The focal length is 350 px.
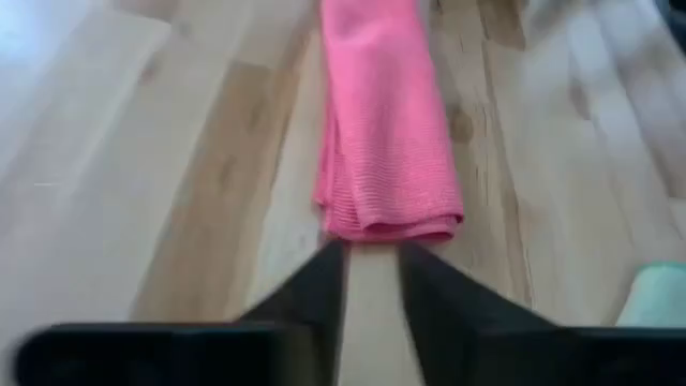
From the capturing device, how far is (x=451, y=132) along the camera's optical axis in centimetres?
22.6

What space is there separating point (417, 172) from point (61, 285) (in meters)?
0.164

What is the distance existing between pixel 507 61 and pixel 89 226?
11.74 inches

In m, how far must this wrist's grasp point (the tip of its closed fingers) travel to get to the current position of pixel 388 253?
0.068

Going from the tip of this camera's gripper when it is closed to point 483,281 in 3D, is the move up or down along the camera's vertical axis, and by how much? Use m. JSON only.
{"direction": "down", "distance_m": 0.025}

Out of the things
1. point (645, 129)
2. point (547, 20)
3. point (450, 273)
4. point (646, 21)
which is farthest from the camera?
point (646, 21)

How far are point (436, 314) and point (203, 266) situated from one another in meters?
0.116

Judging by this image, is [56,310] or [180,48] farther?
[180,48]

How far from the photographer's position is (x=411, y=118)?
19.3 centimetres

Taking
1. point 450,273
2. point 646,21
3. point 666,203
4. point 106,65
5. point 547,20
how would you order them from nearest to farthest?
point 450,273 < point 106,65 < point 666,203 < point 547,20 < point 646,21

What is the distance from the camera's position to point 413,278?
85 millimetres

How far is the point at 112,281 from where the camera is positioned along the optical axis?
0.470 feet

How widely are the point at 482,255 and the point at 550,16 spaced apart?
0.898ft

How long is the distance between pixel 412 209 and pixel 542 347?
129 mm

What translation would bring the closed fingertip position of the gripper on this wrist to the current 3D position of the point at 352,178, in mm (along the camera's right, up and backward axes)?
(-7, 28, -63)

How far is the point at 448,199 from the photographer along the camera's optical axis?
0.172 metres

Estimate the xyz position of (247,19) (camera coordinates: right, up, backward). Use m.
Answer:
(-0.067, 0.120, -0.234)

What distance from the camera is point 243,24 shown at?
9.12 inches

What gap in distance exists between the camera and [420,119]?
0.193 m

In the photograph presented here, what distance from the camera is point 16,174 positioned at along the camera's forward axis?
0.509ft

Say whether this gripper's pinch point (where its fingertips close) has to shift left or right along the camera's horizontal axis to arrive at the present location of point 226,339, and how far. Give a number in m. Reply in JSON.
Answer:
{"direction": "left", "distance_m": 0.022}

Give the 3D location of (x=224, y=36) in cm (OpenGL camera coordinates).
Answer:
(-7.8, 10.3, -22.2)

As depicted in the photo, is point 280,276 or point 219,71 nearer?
point 280,276

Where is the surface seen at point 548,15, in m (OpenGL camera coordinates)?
(0.193, 0.172, -0.326)

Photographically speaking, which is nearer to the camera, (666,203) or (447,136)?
(447,136)

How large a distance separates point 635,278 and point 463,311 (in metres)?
0.203

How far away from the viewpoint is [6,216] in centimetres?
14.6
